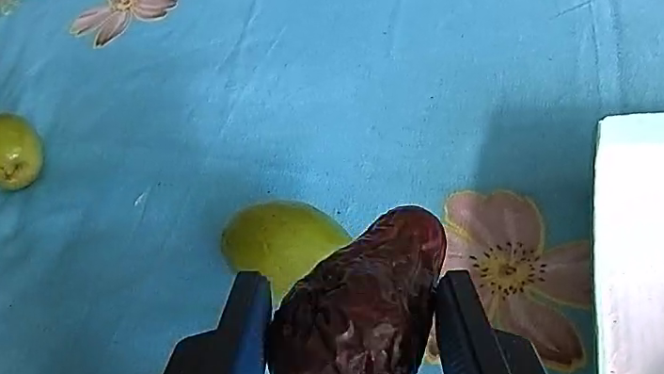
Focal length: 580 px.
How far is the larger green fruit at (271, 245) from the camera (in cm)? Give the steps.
Real size ≈ 3.3 cm
Edge pixels: (241, 271), (315, 208)
Size in pixels = sqrt((315 - 241)^2 + (271 - 208)^2) = 97 px
Distance = focal length * real size / size in pixels = 580 * 3.3 / 97 = 19.7 cm
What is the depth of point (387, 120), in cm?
25.7
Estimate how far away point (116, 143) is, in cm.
28.7
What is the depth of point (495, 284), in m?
0.194
